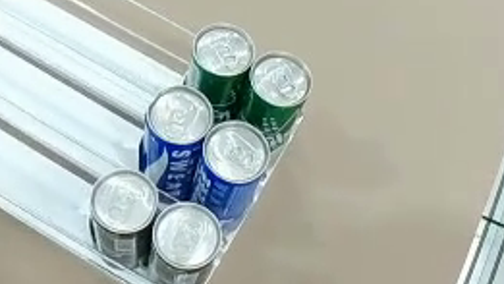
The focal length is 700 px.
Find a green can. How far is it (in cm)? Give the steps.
Location: (280, 80)
Edge pixels: (249, 86), (299, 111)
Size in pixels = sqrt((299 - 249)^2 + (111 - 86)^2) = 56 px
Physical size: about 4.5 cm
Distance from the camera = focal length * physical size / size in pixels = 700 * 4.5 / 56 = 56.2 cm
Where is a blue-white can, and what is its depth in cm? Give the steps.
Location: (178, 114)
Edge pixels: (145, 133), (201, 148)
Size in pixels = sqrt((201 - 145)^2 + (148 - 133)^2) = 58 px
Physical size: about 4.5 cm
Distance from the camera = focal length * physical size / size in pixels = 700 * 4.5 / 58 = 54.3 cm
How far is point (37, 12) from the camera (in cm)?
72.4
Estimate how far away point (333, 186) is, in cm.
68.0
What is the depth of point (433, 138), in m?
0.72
